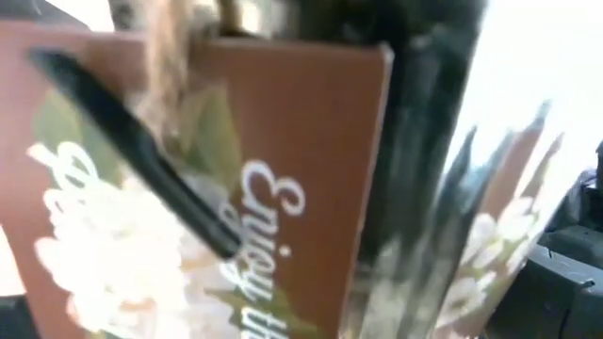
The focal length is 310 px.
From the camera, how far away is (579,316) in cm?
5.7
